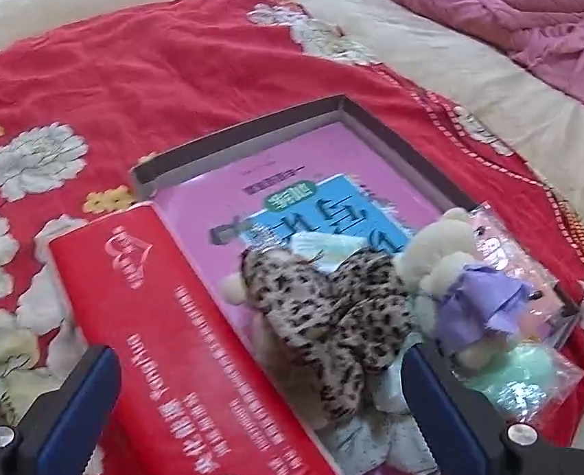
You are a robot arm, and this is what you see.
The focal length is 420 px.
Tell which is farther away: the point at <197, 50> or the point at <493, 13>.
the point at <493, 13>
Tell which is farther away: the point at <541, 411> or the point at <283, 435>.
the point at <541, 411>
Tell which is farther away: the point at <567, 130> or the point at <405, 22>.
the point at <405, 22>
dist the point at <567, 130> to the point at <493, 13>? I need it in cm. Round it.
26 centimeters
Give me the depth of the point at <368, 20>. I need it in cm. Round it.
63 centimeters
Q: distance between the point at <197, 50> and the point at <405, 22>? I need it in cm. Round it.
39 centimeters
Roughly how far is the point at <283, 435> from the point at <368, 20> in the actual scene? I need it in cm. Round it.
65 centimeters
